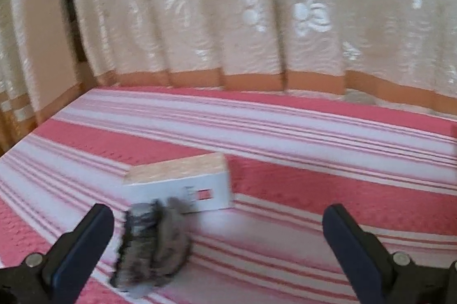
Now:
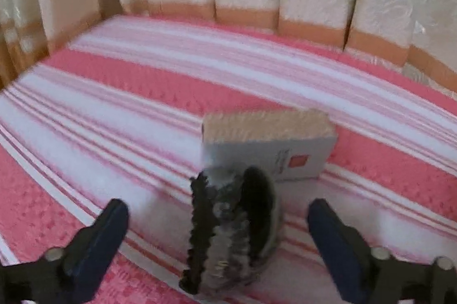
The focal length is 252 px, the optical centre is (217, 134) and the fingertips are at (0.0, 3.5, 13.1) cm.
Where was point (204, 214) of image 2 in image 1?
[127, 233]
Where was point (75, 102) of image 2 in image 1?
[55, 163]
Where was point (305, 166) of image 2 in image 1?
[213, 198]
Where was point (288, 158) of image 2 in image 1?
[195, 193]
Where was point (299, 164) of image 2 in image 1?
[206, 197]
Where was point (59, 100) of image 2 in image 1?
[43, 162]
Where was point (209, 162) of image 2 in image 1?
[136, 199]
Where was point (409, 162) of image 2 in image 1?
[334, 183]
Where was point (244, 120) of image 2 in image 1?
[159, 167]
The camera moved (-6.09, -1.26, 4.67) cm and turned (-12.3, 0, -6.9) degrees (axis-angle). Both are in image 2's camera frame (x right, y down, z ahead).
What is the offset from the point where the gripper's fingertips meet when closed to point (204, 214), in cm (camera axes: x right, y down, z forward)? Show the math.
In image 1: (127, 233)
Lens distortion: too large to triangulate
Depth by eye ≈ 11.5 cm
Right of the camera = (x - centre x) × depth / focal length = (204 - 217) × 11.5 / 252 = -0.6 cm
Down from the camera = (y - centre y) × depth / focal length = (214 - 134) × 11.5 / 252 = 3.7 cm
From the fingertips = (right, down, depth) - fingertips = (-0.6, 3.7, 11.5) - (0.0, 3.5, 13.1) = (-0.6, 0.2, -1.6) cm
Between the fingers? yes
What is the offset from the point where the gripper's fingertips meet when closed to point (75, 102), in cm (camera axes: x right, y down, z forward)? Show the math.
In image 1: (55, 163)
Lens distortion: too large to triangulate
Depth by eye ≈ 22.1 cm
Right of the camera ≈ -14.1 cm
Down from the camera ≈ -3.2 cm
From the fingertips = (right, down, depth) - fingertips = (-14.1, -3.2, 22.1) - (0.0, 3.5, 13.1) = (-14.1, -6.7, 9.0) cm
Between the fingers? no
